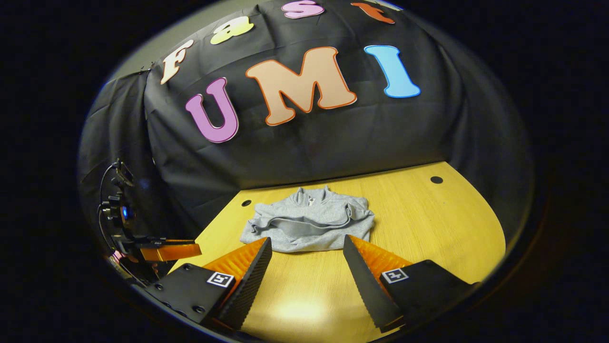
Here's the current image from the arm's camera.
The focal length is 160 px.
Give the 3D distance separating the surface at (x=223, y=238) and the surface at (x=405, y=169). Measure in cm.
78.5
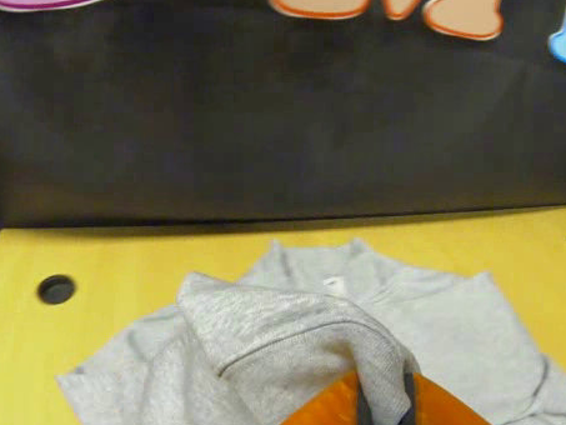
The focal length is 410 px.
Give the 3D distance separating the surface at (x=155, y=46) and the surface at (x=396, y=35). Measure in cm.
27.0
